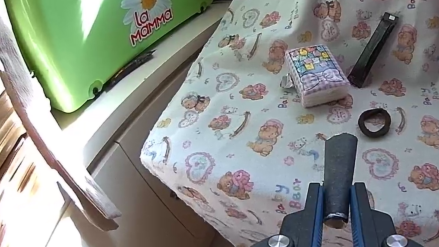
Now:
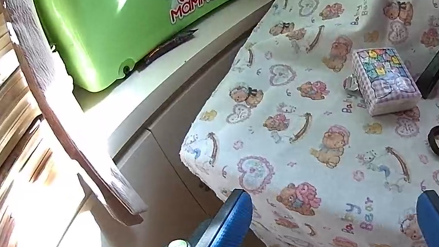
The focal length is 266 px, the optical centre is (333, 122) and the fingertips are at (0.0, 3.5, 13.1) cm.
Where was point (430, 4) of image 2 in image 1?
out of view
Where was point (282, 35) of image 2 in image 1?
[227, 46]
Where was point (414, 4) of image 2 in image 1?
[341, 1]
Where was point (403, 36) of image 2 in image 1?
[334, 32]
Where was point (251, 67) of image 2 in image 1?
[200, 78]
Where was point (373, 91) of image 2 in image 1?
[302, 84]
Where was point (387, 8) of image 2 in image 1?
[317, 9]
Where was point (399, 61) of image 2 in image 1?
[329, 55]
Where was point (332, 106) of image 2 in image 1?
[269, 103]
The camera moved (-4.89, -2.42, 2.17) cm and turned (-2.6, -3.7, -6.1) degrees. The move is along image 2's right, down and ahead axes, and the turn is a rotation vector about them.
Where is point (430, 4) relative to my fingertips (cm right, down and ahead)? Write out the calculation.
In image 1: out of view, so can't triangulate
Depth by eye: about 27.5 cm
Right of the camera: about 11.4 cm
Down from the camera: about -13.8 cm
Offset = (right, down, depth) - fingertips = (11.4, -13.8, 27.5) - (0.0, 3.5, 13.1) = (11.4, -17.3, 14.4) cm
Would the fingertips close on that exact spot? no
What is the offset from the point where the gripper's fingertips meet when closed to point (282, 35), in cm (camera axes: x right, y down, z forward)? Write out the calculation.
In image 1: (227, 46)
Lens distortion: too large to triangulate
Depth by eye: about 31.2 cm
Right of the camera: about -6.2 cm
Down from the camera: about -10.7 cm
Offset = (right, down, depth) - fingertips = (-6.2, -10.7, 31.2) - (0.0, 3.5, 13.1) = (-6.2, -14.2, 18.1) cm
Would the fingertips close on that exact spot? no
